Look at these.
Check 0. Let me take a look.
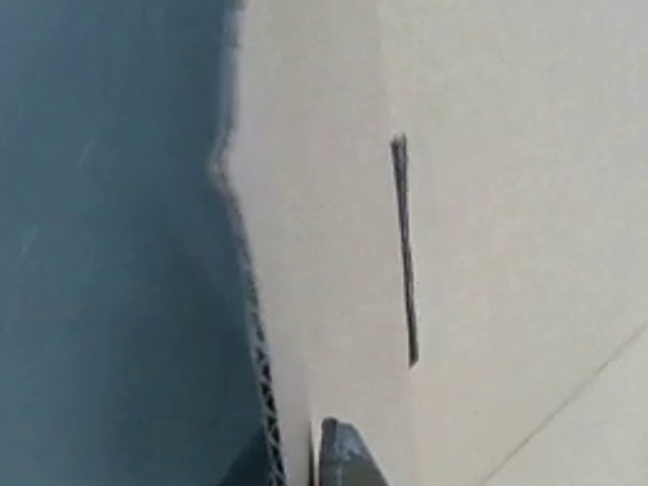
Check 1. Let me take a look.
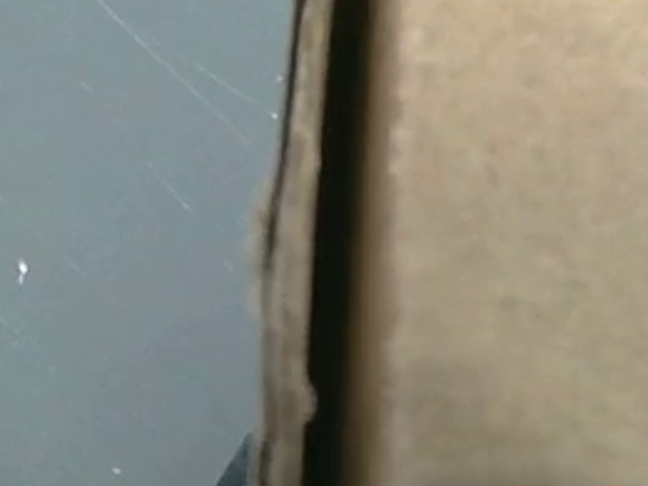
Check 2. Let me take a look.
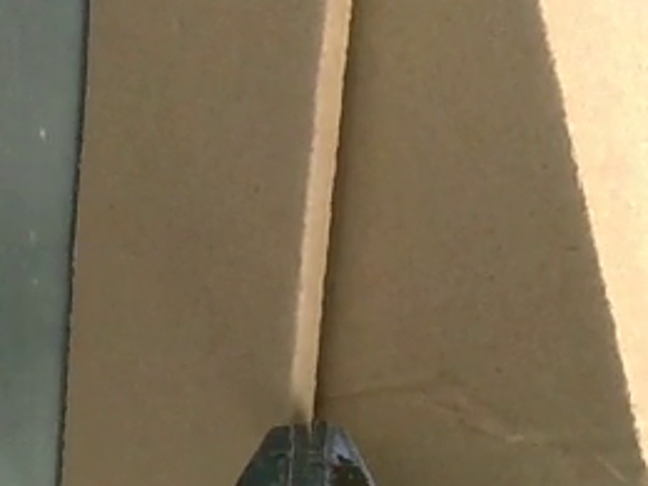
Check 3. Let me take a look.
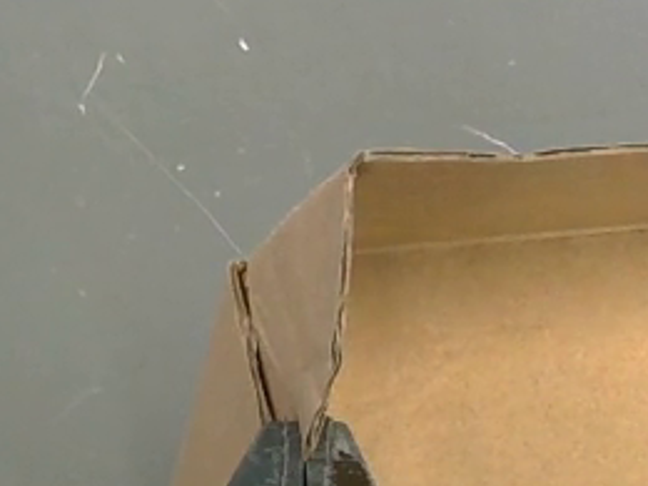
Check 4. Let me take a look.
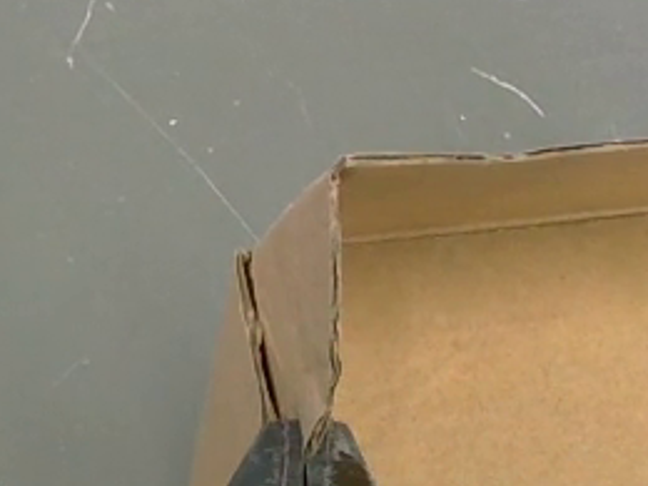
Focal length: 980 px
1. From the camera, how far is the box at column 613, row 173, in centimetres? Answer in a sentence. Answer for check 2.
The box at column 613, row 173 sits about 14.3cm away.
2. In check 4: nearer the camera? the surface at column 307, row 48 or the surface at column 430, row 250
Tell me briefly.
the surface at column 430, row 250
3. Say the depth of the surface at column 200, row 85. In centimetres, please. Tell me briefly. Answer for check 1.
Close to 29.1cm.
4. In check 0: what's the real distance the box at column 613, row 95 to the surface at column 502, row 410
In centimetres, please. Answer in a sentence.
The distance is about 9.7cm.
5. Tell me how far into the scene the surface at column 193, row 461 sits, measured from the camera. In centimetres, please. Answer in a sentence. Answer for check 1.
It's about 21.8cm away.
